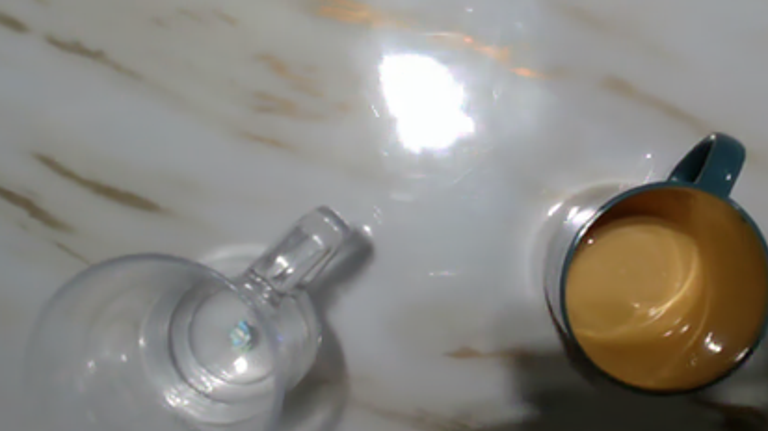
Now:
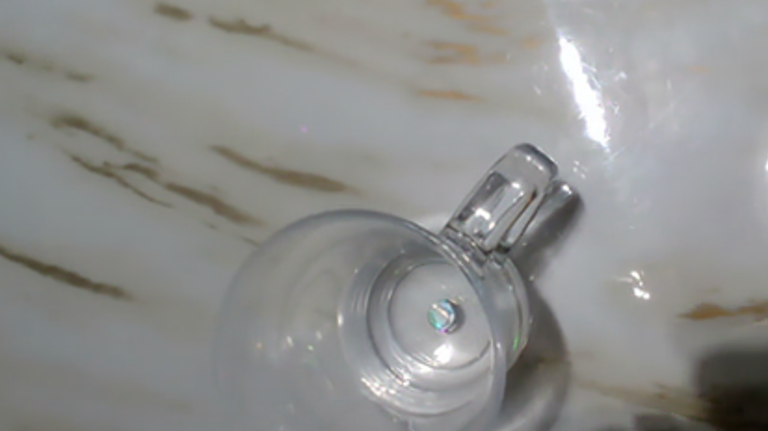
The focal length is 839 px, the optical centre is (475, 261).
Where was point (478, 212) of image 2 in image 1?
[279, 260]
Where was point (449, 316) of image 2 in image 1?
[245, 336]
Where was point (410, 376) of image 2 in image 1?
[205, 388]
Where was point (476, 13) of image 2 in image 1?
[300, 75]
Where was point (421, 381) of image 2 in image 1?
[215, 393]
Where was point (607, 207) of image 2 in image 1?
[395, 256]
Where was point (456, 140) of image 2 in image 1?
[270, 182]
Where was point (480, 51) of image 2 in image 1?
[300, 108]
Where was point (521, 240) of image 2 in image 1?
[318, 278]
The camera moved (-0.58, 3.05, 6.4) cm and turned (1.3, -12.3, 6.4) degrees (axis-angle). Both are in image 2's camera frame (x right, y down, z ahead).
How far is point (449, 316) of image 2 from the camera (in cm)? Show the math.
In image 1: (245, 336)
Lens distortion: small
Without the rotation = (245, 336) rotated by (-1.3, 12.3, -6.4) degrees = (440, 367)
Shift in y = 367 - 316 = 51 px
Pixels from centre = 367 - 261 = 106 px
Depth = (focal length * move down - pixels from centre * move ahead) / shift = (839 * 3.05 - 106 * 6.4) / 51 = (2558.95 - 678.4) / 51 = 1880.55 / 51 = 36.9 cm
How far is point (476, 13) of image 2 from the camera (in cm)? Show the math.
In image 1: (300, 75)
Lens distortion: small
Without the rotation = (300, 75) rotated by (-1.3, 12.3, -6.4) degrees = (465, 109)
Shift in y = 109 - 13 = 96 px
Pixels from centre = 109 - 261 = -152 px
Depth = (focal length * move down - pixels from centre * move ahead) / shift = (839 * 3.05 - (-152) * 6.4) / 96 = (2558.95 - (-972.8)) / 96 = 3531.75 / 96 = 36.8 cm
